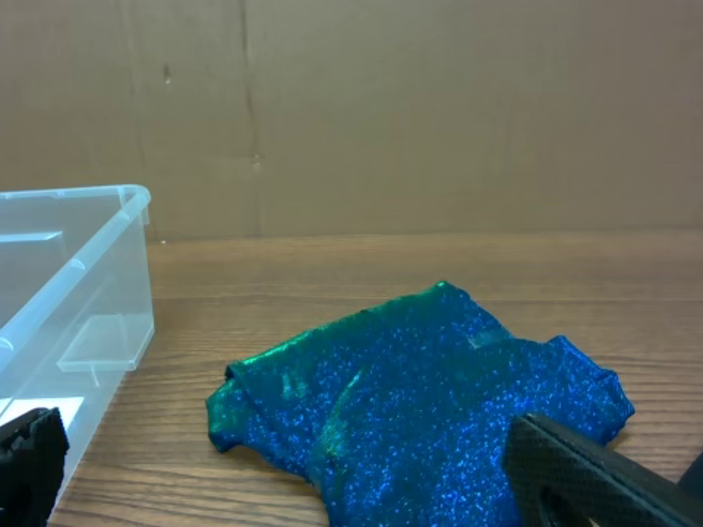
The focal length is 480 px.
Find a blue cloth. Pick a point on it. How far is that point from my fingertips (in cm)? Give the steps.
Where the fingertips would meet: at (283, 436), depth ~ 9.5 cm
Blue cloth: at (374, 404), depth ~ 29.9 cm
Forward = object depth - fingertip depth = 29.9 - 9.5 = 20.4 cm
Right of the fingertips ~ 5.7 cm
Down from the fingertips ~ 5.5 cm
Straight-line distance = sqrt(forward**2 + right**2 + down**2) = sqrt(20.4**2 + 5.7**2 + 5.5**2) = 21.9 cm
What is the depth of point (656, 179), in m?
0.562
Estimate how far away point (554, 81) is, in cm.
53.1
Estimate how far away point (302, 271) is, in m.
0.547
